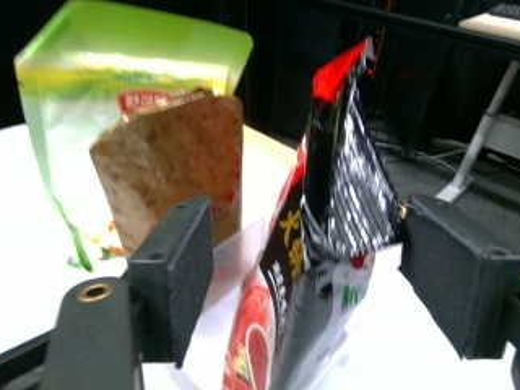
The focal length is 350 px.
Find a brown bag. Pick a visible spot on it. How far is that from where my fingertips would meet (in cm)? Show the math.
Where the fingertips would meet: at (305, 215), depth ≈ 11.2 cm
Brown bag: at (166, 158), depth ≈ 19.1 cm
Forward = object depth - fingertip depth = 19.1 - 11.2 = 7.9 cm
Right of the fingertips ≈ -6.9 cm
Down from the fingertips ≈ -2.6 cm
Straight-line distance = sqrt(forward^2 + right^2 + down^2) = sqrt(7.9^2 + (-6.9)^2 + (-2.6)^2) = 10.8 cm
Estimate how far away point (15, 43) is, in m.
1.004
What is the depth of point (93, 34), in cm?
22.5
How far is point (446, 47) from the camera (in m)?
1.367
